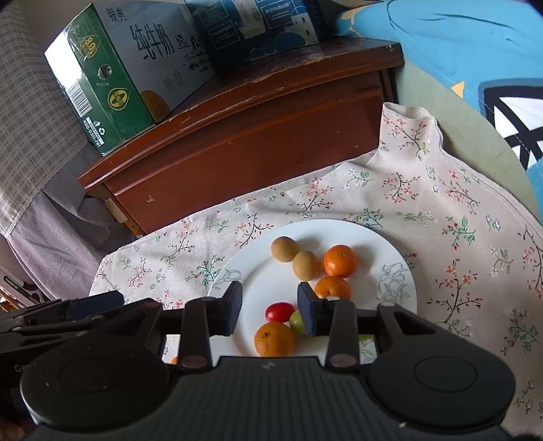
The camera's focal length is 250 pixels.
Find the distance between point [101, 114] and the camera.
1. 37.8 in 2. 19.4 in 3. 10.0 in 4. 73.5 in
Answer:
3
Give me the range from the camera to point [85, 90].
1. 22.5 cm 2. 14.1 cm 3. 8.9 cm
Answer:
1
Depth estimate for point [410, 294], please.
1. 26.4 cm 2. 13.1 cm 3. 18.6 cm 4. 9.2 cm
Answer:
3
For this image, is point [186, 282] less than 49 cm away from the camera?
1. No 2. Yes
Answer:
2
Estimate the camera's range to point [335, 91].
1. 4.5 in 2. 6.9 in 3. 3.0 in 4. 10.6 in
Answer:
4
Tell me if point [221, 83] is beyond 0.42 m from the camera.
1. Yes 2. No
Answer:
2
